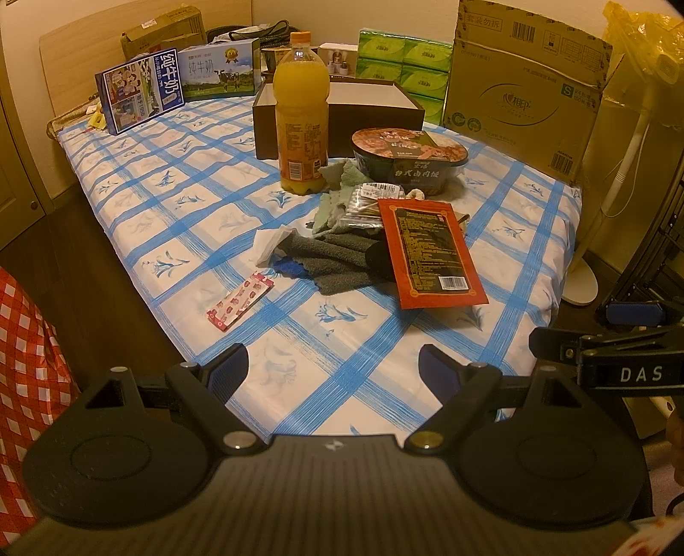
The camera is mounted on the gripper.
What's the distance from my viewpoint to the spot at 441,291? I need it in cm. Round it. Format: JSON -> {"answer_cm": 34}
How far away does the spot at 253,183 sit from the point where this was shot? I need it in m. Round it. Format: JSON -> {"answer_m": 0.55}
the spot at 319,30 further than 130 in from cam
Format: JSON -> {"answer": false}
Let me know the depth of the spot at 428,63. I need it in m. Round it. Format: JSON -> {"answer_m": 0.71}
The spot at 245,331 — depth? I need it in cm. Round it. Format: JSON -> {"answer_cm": 34}
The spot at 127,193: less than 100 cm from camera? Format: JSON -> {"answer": true}
